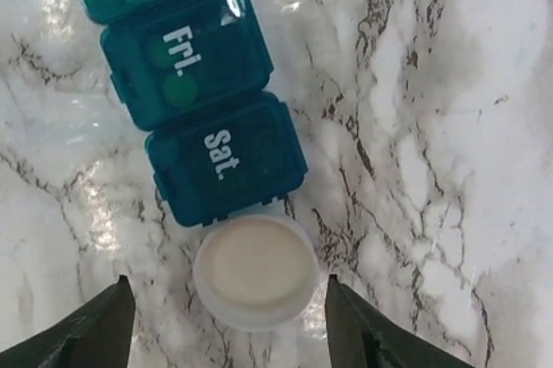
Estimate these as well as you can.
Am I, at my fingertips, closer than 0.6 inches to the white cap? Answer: no
